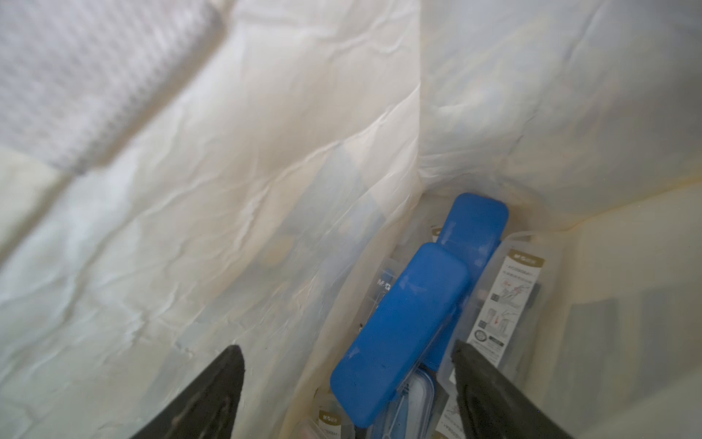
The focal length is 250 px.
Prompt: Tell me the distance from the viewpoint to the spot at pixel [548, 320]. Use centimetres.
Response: 18.3 cm

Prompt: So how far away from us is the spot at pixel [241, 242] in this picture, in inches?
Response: 3.6 in

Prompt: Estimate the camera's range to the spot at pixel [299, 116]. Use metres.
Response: 0.073 m

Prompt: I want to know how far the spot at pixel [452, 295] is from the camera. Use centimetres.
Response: 20.5 cm

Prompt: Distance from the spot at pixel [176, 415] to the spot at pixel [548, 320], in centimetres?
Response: 22.9 cm

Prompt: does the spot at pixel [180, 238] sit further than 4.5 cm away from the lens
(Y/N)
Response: Y

